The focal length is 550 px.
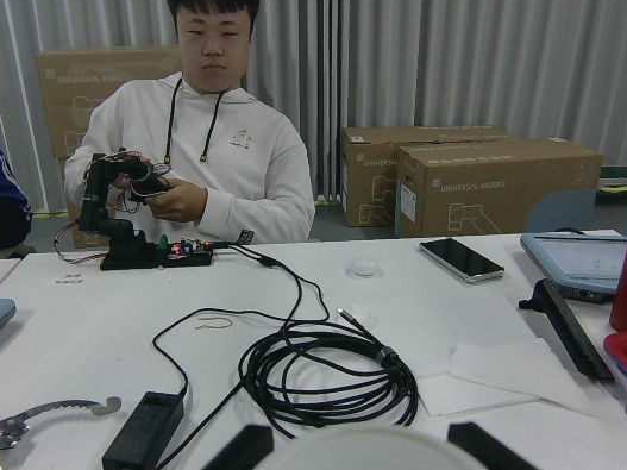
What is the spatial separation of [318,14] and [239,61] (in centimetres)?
191.3

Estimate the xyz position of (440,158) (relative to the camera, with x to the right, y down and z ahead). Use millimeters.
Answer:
(605, -362, 2631)

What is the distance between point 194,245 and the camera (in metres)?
1.05

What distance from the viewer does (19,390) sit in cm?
69.3

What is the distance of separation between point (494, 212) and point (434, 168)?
0.40 meters

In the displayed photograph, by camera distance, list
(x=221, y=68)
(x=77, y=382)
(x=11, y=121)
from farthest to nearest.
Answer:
1. (x=11, y=121)
2. (x=221, y=68)
3. (x=77, y=382)

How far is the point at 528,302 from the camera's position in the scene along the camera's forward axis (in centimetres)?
85.9

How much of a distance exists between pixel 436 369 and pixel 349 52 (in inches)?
106.04

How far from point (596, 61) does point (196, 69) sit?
288.0 centimetres

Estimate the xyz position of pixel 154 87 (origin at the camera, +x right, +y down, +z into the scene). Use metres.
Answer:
(-0.395, -0.366, 1.378)

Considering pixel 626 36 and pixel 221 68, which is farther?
pixel 626 36

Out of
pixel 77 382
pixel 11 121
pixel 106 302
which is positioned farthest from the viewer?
pixel 11 121

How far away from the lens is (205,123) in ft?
4.37

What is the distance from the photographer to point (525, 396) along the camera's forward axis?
676 mm

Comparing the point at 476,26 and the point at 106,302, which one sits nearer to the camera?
the point at 106,302

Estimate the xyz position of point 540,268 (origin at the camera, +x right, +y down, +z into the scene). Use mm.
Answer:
(396, 58, 963)

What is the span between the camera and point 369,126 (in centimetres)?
330.3

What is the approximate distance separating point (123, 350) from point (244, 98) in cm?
80.2

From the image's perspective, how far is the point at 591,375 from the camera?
0.69 metres

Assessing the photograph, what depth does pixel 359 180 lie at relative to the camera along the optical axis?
3.01 m

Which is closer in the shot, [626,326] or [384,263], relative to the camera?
[626,326]

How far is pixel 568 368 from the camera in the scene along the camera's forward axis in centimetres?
72.3

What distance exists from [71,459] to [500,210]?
2.41m
